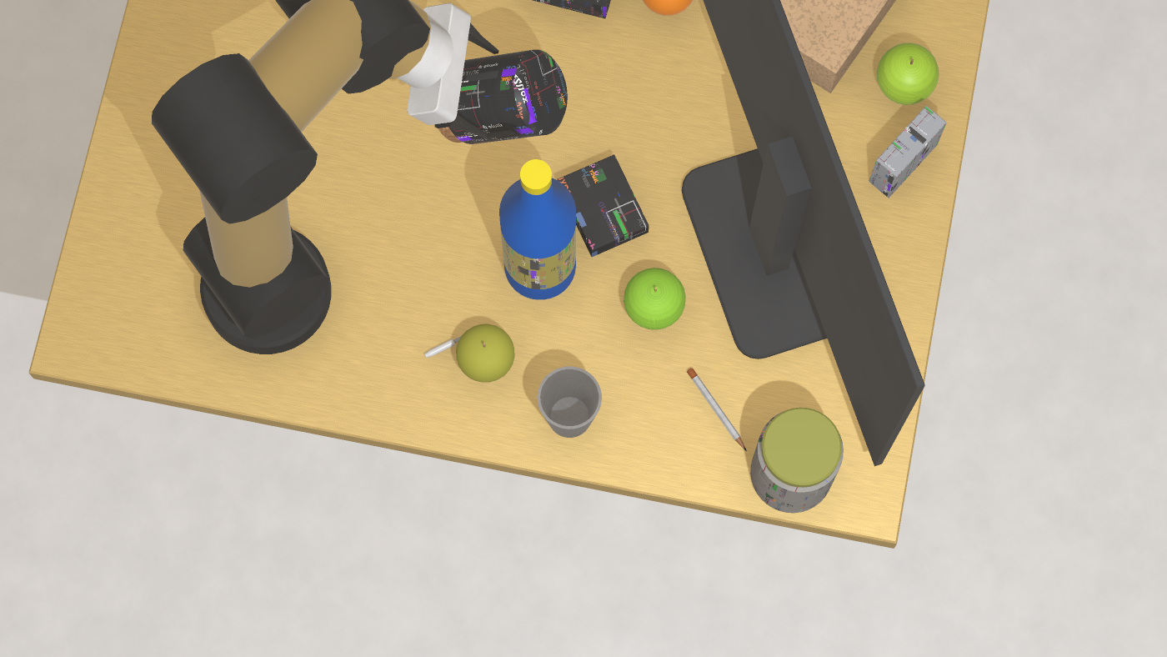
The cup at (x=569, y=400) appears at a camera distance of 2.66 m.
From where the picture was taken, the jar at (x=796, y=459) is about 2.51 m away.
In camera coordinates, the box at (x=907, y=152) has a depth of 2.66 m.
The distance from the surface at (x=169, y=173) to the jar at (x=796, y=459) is 0.75 m.
